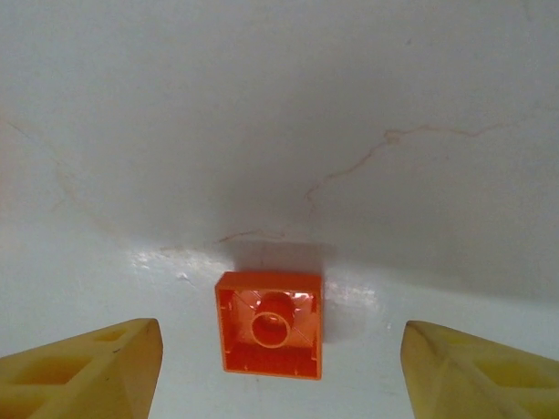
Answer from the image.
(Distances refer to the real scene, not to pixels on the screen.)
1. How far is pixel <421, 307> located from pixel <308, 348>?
4 centimetres.
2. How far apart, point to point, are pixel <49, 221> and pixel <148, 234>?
4 centimetres.
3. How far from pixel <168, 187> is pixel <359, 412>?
10 centimetres.
